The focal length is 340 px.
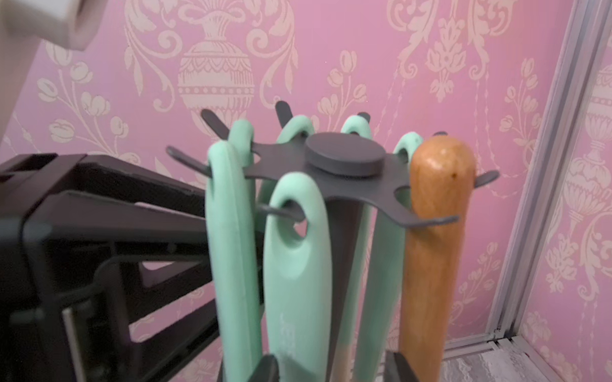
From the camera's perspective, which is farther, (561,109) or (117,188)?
(561,109)

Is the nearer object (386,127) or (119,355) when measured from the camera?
(119,355)

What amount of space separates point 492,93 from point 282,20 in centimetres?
29.7

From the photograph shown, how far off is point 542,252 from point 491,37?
0.346m

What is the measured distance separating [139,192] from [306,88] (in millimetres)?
296

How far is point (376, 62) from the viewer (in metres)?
0.402

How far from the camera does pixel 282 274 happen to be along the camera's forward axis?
9.3cm

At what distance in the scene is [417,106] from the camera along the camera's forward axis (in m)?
0.433

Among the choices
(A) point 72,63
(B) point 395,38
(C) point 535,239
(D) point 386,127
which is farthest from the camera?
(C) point 535,239

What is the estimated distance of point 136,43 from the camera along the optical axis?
353 millimetres

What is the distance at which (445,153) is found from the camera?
9.0 centimetres

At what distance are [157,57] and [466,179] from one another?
35.9 cm

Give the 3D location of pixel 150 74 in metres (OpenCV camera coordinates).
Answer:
(-0.162, -0.115, 0.366)

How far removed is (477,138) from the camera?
472 mm

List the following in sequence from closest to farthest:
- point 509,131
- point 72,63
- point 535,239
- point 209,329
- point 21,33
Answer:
1. point 21,33
2. point 209,329
3. point 72,63
4. point 509,131
5. point 535,239

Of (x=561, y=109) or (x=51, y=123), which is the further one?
(x=561, y=109)

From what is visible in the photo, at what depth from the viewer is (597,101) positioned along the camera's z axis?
439 millimetres

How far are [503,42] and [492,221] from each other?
0.260m

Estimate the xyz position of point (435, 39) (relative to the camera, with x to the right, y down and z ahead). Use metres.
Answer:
(0.161, -0.175, 0.404)

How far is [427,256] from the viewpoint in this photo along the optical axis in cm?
10.0

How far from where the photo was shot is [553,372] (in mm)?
524

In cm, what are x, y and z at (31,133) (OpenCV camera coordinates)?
(-28.0, -5.6, 36.8)

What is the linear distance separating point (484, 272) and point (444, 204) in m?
0.574
